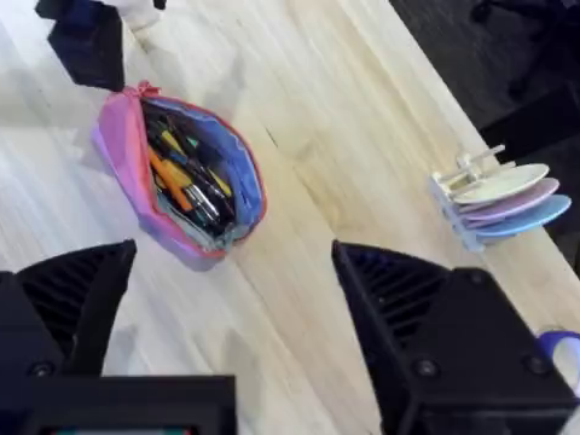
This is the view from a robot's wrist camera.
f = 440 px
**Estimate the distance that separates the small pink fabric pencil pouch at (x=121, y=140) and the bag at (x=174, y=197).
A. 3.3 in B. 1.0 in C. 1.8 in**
A

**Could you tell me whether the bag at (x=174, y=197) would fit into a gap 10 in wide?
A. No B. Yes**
B

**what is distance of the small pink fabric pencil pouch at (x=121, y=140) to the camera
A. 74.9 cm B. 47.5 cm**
B

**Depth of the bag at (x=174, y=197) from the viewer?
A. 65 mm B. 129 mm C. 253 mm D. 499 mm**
D

